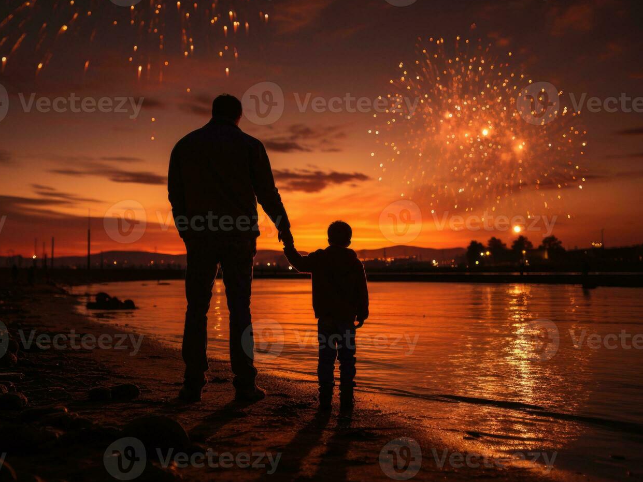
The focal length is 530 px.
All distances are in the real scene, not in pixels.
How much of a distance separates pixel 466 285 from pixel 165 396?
172 ft

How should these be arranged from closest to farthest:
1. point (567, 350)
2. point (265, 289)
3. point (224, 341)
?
point (567, 350) → point (224, 341) → point (265, 289)

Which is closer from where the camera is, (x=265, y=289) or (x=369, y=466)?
(x=369, y=466)

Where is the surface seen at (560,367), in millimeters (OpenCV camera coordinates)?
(3286, 1748, 7492)

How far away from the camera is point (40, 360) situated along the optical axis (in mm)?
7167

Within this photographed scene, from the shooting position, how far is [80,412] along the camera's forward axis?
419 cm

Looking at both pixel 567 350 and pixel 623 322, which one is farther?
pixel 623 322

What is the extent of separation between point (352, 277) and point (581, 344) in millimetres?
6928

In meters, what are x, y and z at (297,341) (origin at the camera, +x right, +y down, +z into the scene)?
(-0.50, 2.04, 10.76)

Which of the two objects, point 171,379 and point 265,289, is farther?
point 265,289

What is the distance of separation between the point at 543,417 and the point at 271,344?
20.6ft

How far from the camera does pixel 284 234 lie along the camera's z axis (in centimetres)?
502

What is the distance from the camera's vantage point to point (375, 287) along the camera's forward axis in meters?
56.7

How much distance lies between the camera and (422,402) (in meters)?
5.39

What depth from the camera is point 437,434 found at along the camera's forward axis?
410 cm

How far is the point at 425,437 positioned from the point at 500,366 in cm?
411

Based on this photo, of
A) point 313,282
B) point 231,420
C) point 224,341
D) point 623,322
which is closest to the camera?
point 231,420

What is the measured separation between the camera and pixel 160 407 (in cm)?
453

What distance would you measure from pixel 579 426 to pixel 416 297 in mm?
27829

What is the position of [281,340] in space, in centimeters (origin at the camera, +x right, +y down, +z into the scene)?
(-84, 207, 1109)

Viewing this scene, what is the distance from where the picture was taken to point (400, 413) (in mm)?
4762

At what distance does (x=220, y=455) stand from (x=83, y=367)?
4.24 m

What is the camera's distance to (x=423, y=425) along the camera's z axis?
4.36 metres
